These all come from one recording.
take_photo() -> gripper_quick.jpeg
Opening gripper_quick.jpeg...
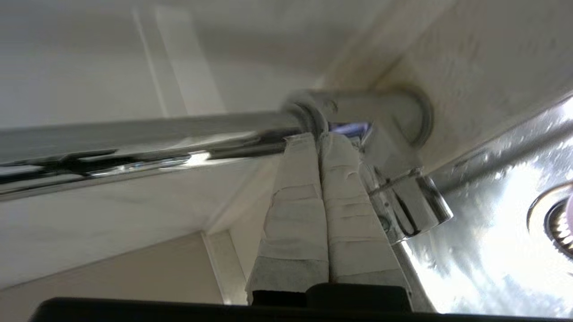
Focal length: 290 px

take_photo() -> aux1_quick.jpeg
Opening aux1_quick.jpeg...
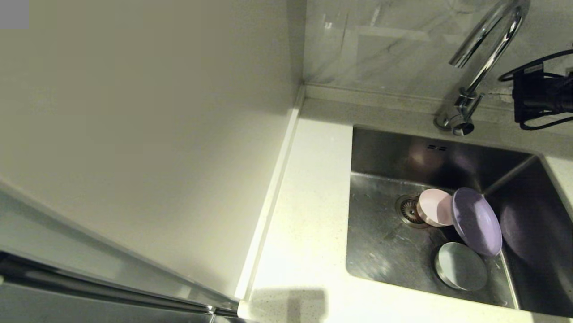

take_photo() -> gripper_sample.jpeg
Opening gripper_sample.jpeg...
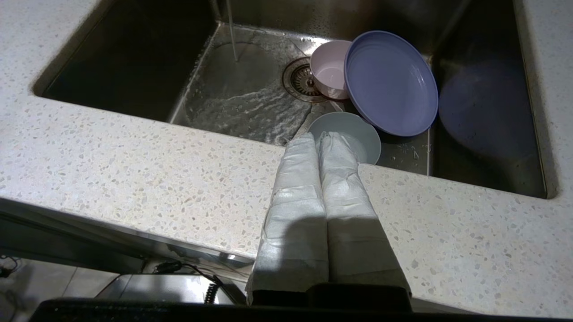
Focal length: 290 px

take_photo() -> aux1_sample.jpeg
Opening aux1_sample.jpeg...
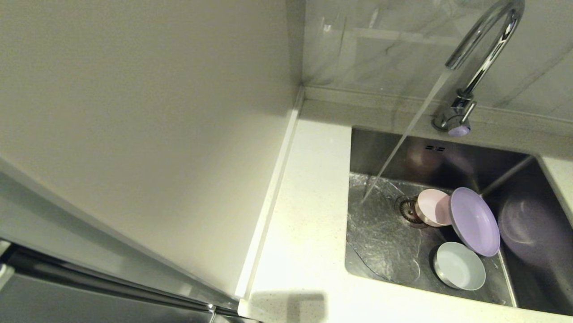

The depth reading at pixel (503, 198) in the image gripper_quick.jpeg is 38 cm.
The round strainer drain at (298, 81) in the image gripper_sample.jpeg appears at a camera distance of 58 cm.
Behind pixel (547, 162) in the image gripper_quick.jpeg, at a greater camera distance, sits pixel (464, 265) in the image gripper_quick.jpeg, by 10 cm.
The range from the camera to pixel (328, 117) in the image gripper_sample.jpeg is 49 cm.
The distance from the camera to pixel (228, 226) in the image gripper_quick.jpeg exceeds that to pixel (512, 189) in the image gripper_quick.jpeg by 23 cm.
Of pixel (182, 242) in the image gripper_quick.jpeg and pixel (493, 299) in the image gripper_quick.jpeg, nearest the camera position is pixel (493, 299) in the image gripper_quick.jpeg.
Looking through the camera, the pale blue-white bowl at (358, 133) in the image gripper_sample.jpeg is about 50 cm away.
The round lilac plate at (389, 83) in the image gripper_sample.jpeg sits 51 cm from the camera.
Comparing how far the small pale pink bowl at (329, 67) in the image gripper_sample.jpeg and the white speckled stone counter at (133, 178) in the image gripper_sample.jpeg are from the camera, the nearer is the white speckled stone counter.
